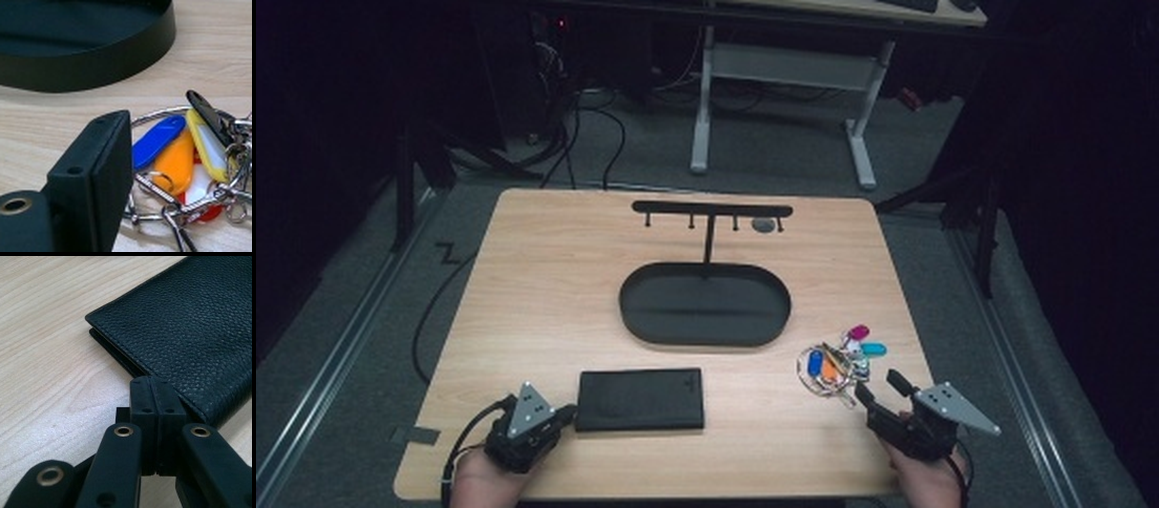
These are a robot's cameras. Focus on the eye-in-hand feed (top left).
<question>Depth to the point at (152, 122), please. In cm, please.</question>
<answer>22.5</answer>
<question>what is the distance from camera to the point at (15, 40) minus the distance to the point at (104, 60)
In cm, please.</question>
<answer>9.1</answer>
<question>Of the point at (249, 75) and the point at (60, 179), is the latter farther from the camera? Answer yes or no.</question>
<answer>No.</answer>
